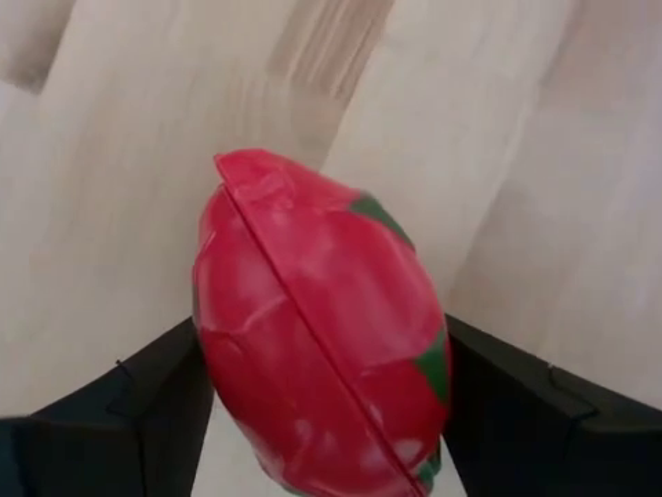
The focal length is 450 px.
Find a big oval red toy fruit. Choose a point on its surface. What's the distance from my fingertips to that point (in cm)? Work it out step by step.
Where the fingertips would meet: at (316, 326), depth ≈ 10.9 cm
Big oval red toy fruit: at (320, 338), depth ≈ 7.0 cm
Ahead = object depth - fingertip depth = 7.0 - 10.9 = -3.9 cm
Right of the fingertips ≈ -0.3 cm
Down from the fingertips ≈ -0.5 cm
Distance = √(ahead² + right² + down²) = √((-3.9)² + (-0.3)² + (-0.5)²) = 3.9 cm
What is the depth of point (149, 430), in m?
0.062
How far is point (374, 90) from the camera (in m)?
0.129
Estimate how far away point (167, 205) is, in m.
0.142
